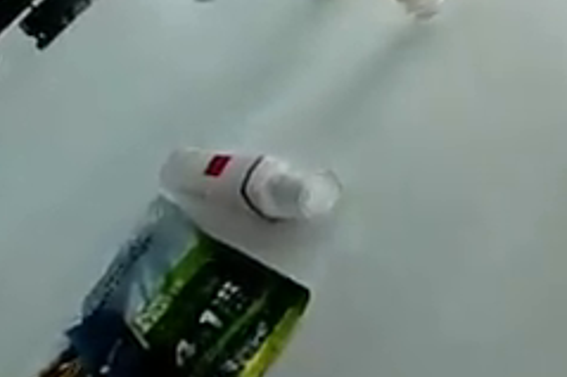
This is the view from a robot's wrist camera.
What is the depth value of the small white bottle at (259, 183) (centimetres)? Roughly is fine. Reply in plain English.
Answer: Along the camera's viewing axis, the small white bottle at (259, 183) is 26 cm out.
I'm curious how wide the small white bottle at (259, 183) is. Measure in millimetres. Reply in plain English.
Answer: From the image, the width of the small white bottle at (259, 183) is estimated at 30 mm.
